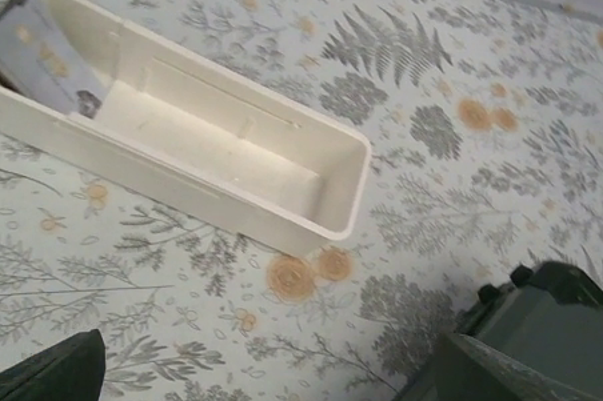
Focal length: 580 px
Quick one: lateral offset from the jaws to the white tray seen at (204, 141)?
5.8 cm to the left
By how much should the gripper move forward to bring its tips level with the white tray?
29.2 cm
